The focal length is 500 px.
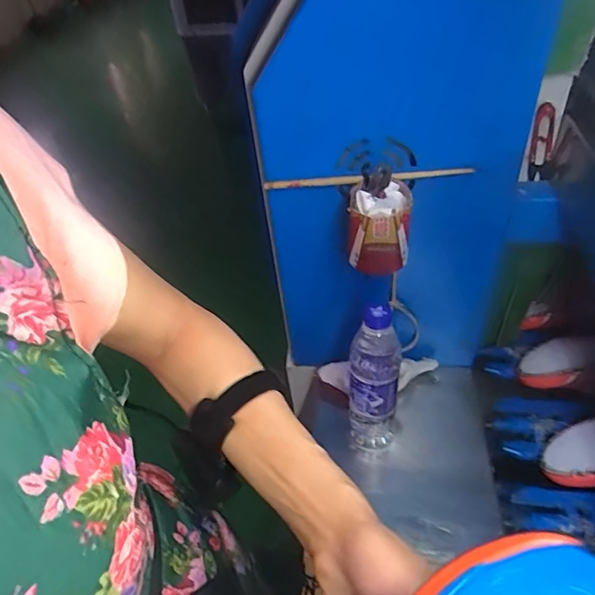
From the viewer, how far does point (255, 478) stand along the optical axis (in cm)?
37.4

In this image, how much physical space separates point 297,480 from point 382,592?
8.8cm

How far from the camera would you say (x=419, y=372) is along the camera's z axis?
75.9 centimetres

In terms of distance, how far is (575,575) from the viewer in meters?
0.246

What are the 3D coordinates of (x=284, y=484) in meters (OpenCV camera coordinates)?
(-0.009, 0.132, 0.356)

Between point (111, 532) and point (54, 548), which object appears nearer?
point (54, 548)

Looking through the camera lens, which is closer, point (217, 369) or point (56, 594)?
point (56, 594)

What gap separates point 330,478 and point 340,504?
0.064 feet

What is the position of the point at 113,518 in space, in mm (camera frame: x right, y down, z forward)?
(-82, 98, 223)

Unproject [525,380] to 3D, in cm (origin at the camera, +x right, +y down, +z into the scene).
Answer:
(33.9, 12.4, 74.8)

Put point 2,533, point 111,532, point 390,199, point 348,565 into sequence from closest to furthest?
point 2,533
point 111,532
point 348,565
point 390,199

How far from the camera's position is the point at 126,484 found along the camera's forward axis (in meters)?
0.238

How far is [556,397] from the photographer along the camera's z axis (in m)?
0.740

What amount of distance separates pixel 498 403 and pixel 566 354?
127 millimetres

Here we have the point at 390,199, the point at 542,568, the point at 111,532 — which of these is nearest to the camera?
the point at 111,532

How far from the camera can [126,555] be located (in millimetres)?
228

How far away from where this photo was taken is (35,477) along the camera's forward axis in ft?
0.641

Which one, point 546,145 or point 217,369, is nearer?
point 217,369

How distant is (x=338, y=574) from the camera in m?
0.317

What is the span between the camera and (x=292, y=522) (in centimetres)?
35.0

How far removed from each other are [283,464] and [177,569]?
0.365 feet

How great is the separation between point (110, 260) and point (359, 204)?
0.983 feet

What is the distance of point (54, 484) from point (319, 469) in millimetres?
195
